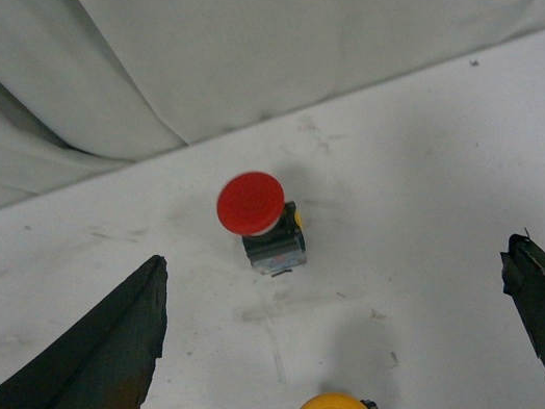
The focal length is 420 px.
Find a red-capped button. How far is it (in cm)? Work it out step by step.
Location: (251, 201)
Opposite edges: (217, 203), (283, 203)
Size in the image = 283 - 217 = 66 px
Physical size ≈ 3.7 cm
Distance from the camera = focal length · physical size / size in the image = 420 · 3.7 / 66 = 23.5 cm
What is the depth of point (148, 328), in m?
0.088
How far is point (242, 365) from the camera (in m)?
0.254
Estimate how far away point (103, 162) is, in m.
0.335
